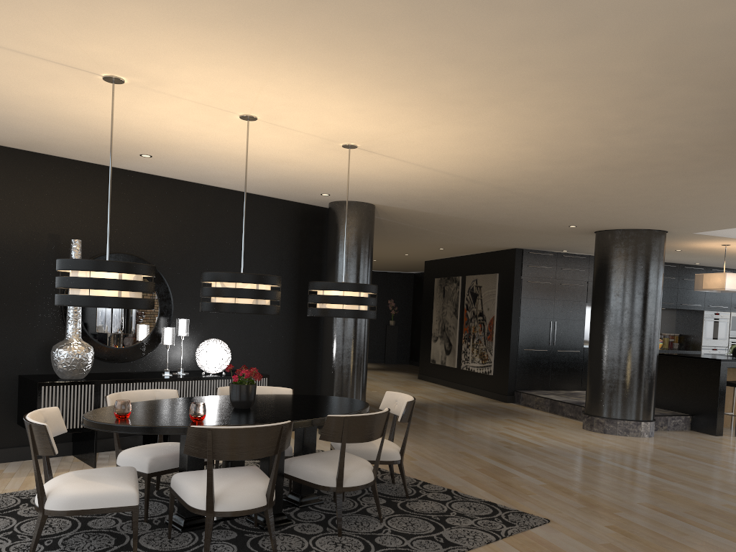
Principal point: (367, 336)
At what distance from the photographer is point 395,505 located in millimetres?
4794

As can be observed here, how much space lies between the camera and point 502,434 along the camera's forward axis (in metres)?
8.10

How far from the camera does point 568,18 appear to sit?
2667 mm

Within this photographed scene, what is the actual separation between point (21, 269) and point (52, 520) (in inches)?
98.0

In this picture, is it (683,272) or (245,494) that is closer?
(245,494)

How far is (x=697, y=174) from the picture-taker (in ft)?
17.2

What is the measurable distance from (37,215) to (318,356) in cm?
347

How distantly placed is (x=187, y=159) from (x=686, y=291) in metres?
10.5

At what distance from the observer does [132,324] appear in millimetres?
6243

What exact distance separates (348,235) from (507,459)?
304 centimetres

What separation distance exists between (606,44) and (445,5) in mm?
827

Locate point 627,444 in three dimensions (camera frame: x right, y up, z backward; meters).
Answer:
(3.20, -1.33, -7.83)

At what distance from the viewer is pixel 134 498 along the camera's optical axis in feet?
11.4

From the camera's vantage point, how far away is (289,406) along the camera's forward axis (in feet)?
14.8

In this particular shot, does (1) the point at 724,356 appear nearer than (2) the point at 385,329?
Yes

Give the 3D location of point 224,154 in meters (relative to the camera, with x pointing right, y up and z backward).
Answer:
(-1.21, 1.54, -5.36)

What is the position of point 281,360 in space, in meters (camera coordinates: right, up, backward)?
(-1.02, -0.28, -7.48)

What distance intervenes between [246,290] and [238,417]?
0.81 metres

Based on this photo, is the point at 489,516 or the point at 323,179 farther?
the point at 323,179

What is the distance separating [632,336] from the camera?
329 inches

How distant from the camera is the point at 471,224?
8.64m

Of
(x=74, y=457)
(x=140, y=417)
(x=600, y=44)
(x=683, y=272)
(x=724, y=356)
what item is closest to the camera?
(x=600, y=44)

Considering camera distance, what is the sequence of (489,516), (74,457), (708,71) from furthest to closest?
1. (74,457)
2. (489,516)
3. (708,71)
